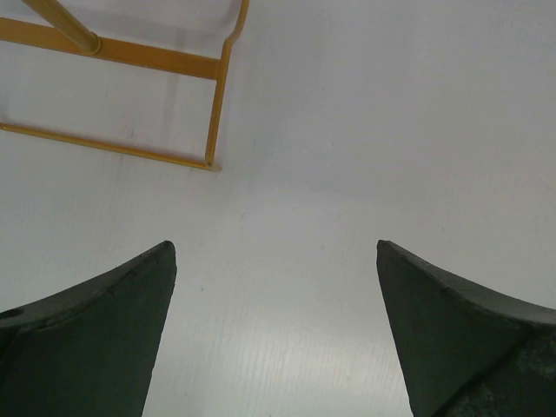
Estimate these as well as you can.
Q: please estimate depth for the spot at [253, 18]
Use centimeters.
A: 23.3
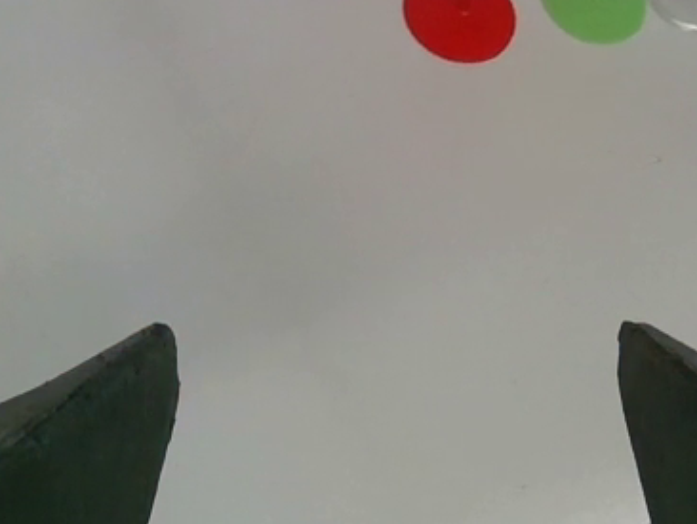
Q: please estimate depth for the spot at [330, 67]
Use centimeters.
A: 45.2
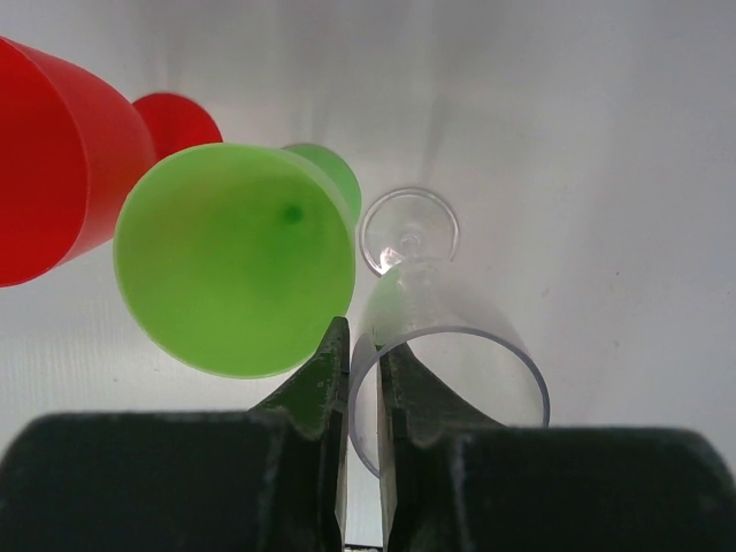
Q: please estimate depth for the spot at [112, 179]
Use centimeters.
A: 15.6
